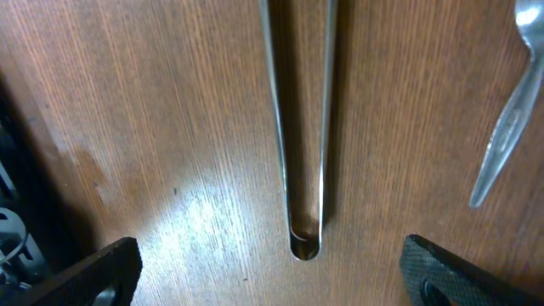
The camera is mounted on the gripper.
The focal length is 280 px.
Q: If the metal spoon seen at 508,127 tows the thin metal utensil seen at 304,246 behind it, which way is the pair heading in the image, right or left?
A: right
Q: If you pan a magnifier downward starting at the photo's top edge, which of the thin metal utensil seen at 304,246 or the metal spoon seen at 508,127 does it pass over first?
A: the metal spoon
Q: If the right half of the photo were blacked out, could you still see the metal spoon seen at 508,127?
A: no
